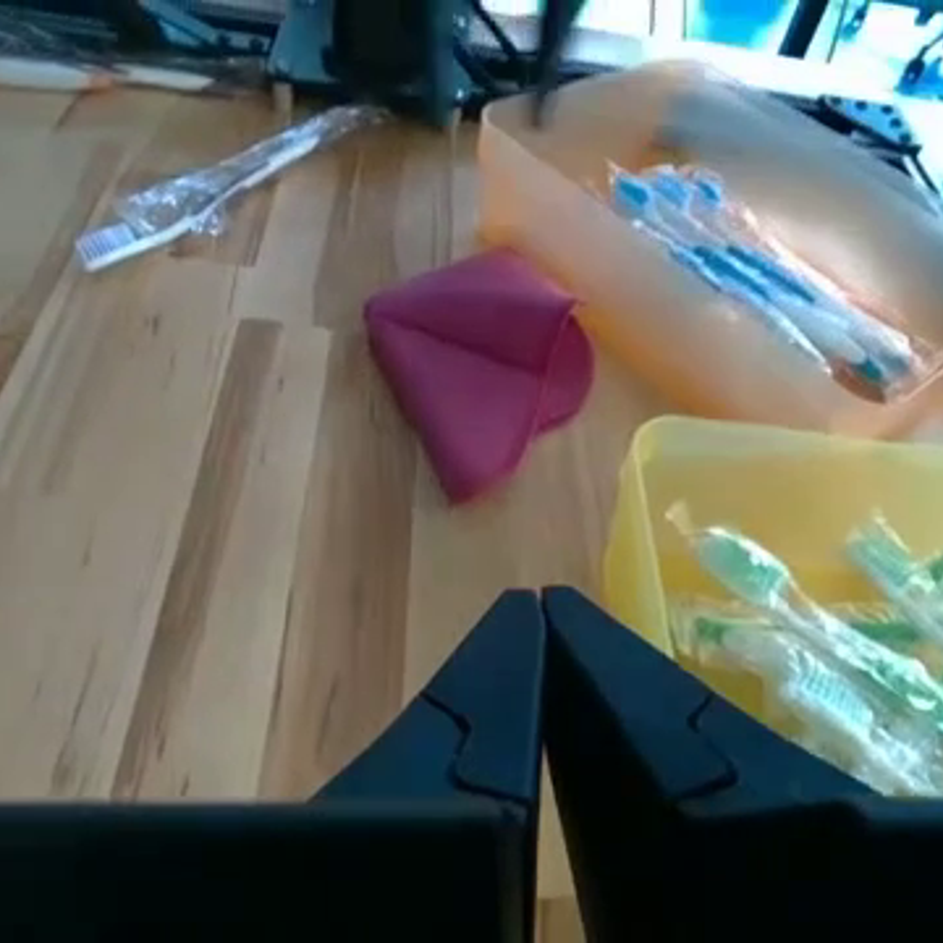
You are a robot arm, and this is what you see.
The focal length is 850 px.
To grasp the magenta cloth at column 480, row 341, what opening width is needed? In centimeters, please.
9.1cm
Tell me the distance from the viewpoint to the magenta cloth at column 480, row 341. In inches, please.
15.6in
